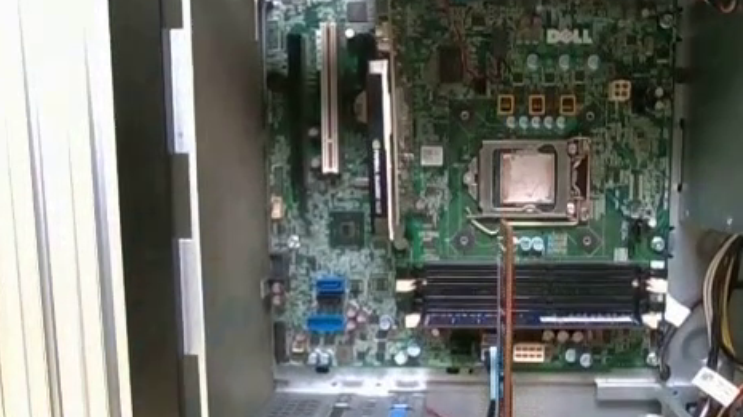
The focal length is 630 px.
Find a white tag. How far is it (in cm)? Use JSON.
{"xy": [710, 381], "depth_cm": 37.1}
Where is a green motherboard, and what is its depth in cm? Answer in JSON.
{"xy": [532, 104], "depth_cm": 37.2}
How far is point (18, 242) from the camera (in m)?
0.404
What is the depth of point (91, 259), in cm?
40.4
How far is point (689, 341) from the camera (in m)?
0.404
